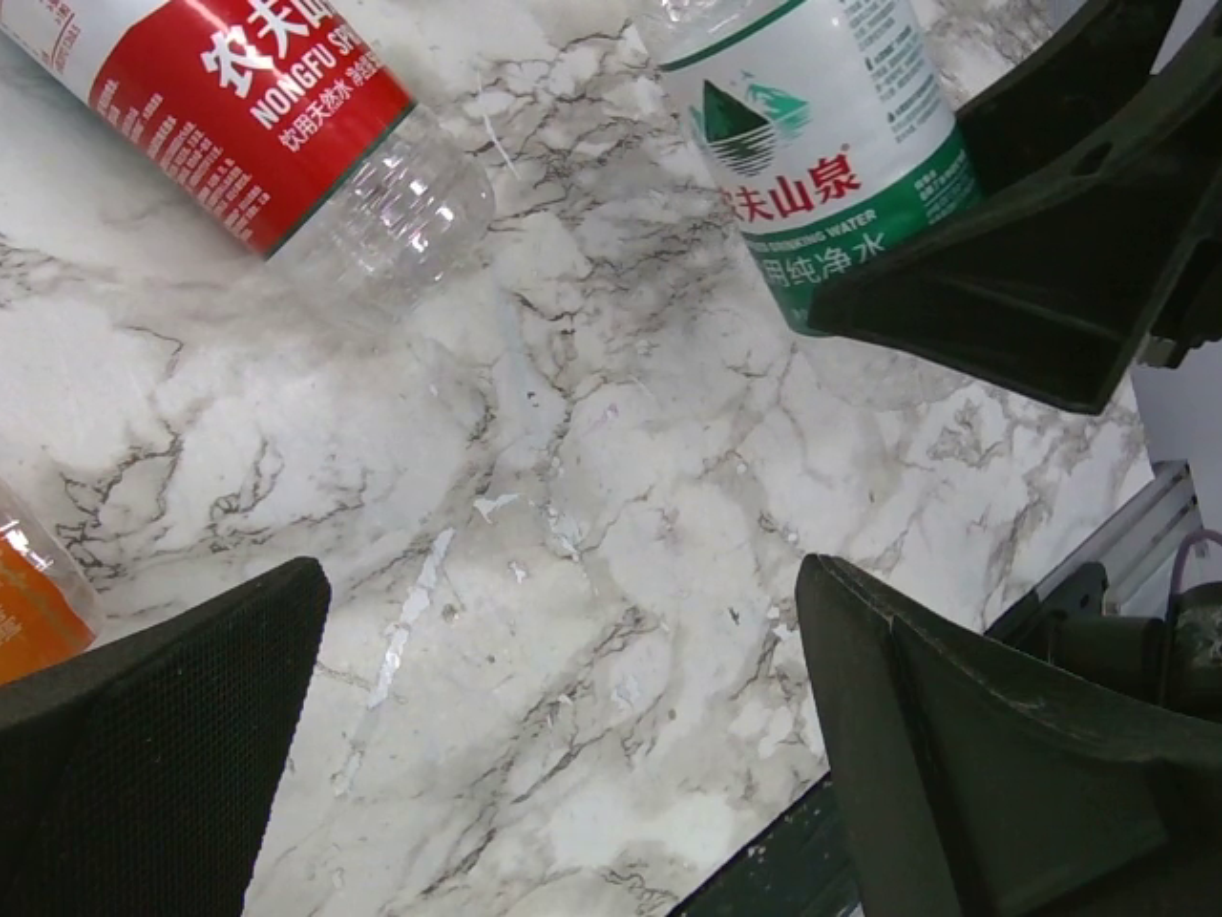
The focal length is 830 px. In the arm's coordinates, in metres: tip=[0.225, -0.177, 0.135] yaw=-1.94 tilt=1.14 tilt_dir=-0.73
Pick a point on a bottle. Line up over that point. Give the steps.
Bottle: pixel (802, 86)
Where the gripper would land: (311, 578)
Error right in the picture ≈ 0.069 m
Error up in the picture ≈ 0.119 m
Picture right, in the arm's axes = (cos(yaw), sin(yaw)) = (cos(-1.94), sin(-1.94)) = (-0.361, -0.933)
Picture up, in the arm's axes = (-sin(yaw), cos(yaw)) = (0.933, -0.361)
Move = error right * picture right + error up * picture up = 0.069 * (-0.361, -0.933) + 0.119 * (0.933, -0.361) = (0.086, -0.107) m
Target = tip + move = (0.225, -0.177) + (0.086, -0.107) = (0.311, -0.284) m
Distance to move = sqrt(0.086^2 + (-0.107)^2) = 0.137 m
Lined up already (within 0.02 m)? 0.137 >= 0.02, so no
